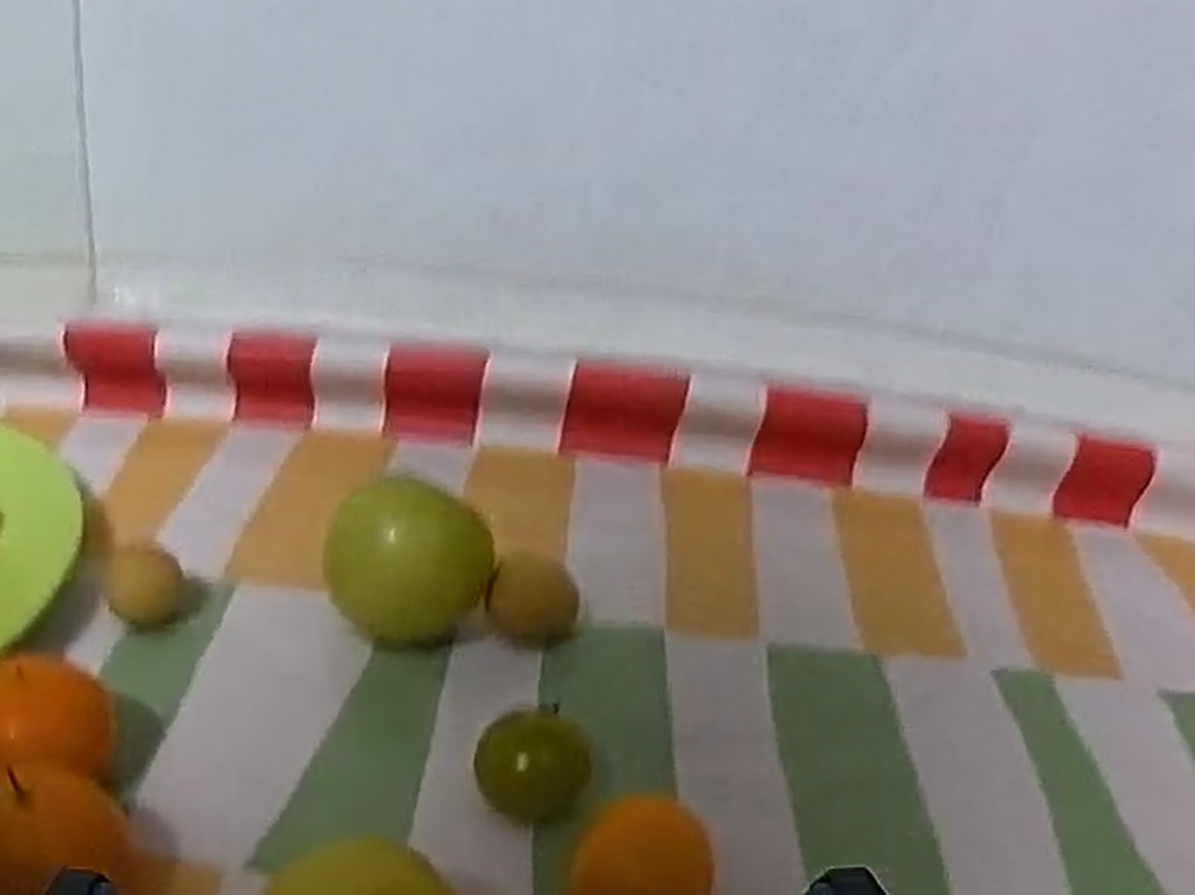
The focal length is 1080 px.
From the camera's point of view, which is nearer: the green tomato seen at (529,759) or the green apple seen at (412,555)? the green tomato
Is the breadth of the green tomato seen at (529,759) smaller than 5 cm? yep
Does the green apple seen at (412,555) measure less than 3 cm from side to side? nope
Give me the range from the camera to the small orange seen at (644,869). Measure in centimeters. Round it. 22 cm
